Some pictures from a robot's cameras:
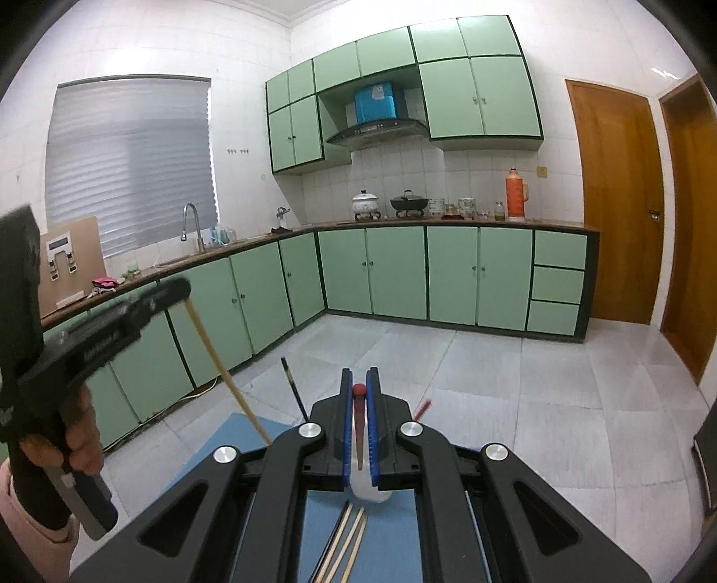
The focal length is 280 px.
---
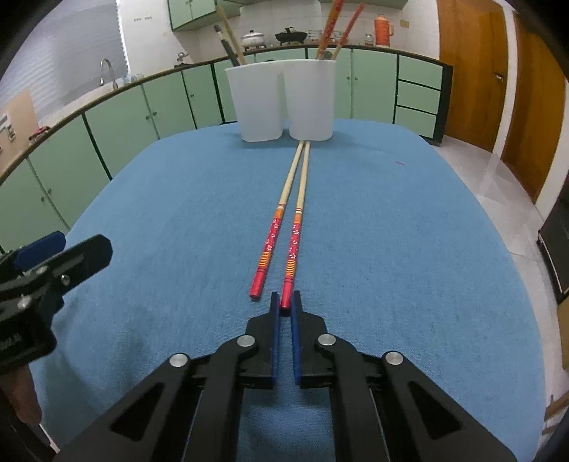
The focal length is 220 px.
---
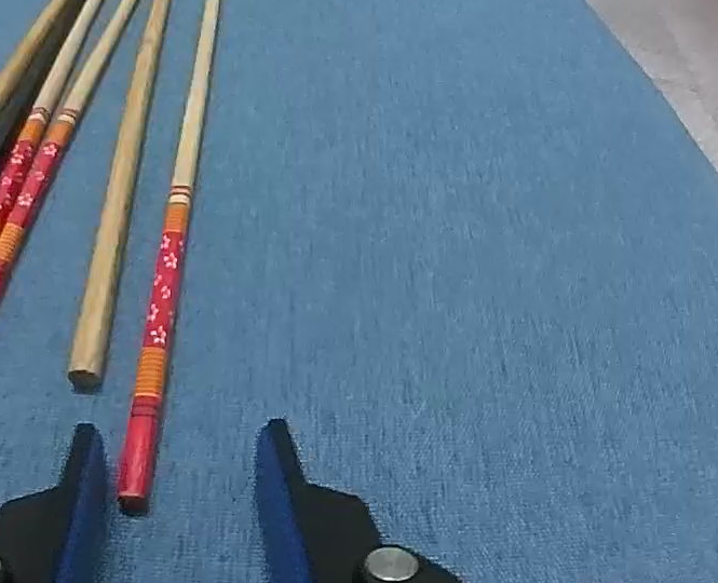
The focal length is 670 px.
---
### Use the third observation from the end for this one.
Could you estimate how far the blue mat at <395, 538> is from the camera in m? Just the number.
0.283

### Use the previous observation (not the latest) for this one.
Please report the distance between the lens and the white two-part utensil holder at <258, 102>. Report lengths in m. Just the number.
0.254

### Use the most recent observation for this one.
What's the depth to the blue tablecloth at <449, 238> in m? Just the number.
0.173

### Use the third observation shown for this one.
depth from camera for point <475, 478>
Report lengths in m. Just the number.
0.129

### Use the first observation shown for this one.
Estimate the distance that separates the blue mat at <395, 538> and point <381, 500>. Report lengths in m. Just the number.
0.073

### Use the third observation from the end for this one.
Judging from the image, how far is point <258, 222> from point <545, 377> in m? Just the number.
2.509

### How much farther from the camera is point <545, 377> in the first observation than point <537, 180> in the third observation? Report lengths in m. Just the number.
1.050

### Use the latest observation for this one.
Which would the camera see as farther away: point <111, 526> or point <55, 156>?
point <55, 156>

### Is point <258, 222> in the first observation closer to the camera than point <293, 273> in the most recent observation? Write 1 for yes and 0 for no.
0

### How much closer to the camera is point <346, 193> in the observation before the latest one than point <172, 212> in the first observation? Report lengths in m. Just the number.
1.395

